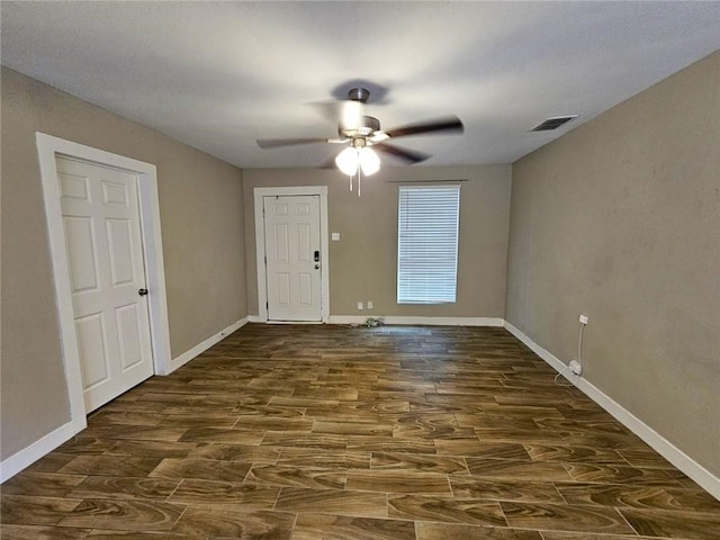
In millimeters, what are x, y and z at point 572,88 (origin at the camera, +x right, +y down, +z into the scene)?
(1474, -1263, 2178)

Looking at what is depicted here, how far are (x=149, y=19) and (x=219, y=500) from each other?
2435 millimetres

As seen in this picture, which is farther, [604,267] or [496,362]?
[496,362]

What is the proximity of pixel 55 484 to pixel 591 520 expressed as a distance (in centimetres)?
295

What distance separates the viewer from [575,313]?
3.04m

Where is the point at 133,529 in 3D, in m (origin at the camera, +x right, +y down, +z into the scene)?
(-1.12, 1.29, 1.55)

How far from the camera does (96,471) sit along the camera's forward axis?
6.29 ft

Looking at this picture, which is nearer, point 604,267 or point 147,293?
point 604,267

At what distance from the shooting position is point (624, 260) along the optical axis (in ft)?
7.92

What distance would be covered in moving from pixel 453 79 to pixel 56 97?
2687mm

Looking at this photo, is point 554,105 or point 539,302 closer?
point 554,105

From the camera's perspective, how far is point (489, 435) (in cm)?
225

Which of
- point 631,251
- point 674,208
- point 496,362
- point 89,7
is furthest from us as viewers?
point 496,362

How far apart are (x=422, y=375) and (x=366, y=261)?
2.17 m

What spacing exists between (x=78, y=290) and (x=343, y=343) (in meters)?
2.73

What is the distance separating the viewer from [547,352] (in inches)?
139

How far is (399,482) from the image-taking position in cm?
184

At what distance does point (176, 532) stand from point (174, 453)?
639 millimetres

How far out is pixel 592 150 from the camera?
2789 millimetres

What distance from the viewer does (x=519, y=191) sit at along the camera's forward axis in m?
4.36

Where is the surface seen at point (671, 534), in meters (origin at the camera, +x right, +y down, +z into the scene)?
(1.50, 1.27, 1.51)

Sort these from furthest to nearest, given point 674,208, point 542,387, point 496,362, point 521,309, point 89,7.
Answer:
point 521,309 > point 496,362 > point 542,387 > point 674,208 > point 89,7

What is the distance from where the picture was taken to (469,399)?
273 cm
